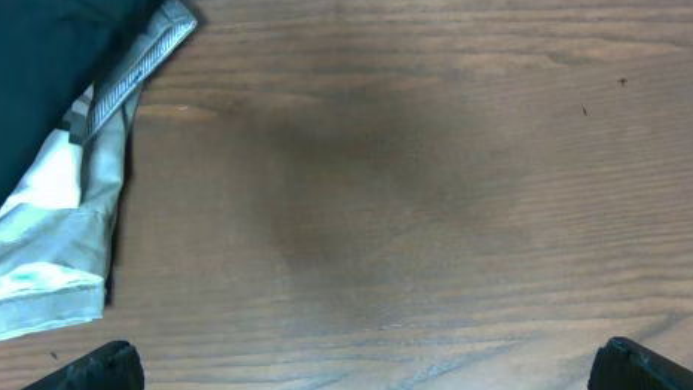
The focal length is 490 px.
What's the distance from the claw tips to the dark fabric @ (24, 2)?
0.266m
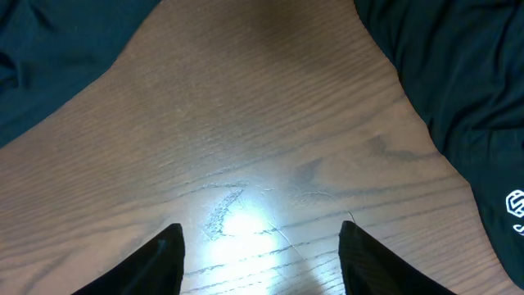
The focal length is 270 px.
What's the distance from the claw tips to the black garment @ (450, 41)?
0.236m
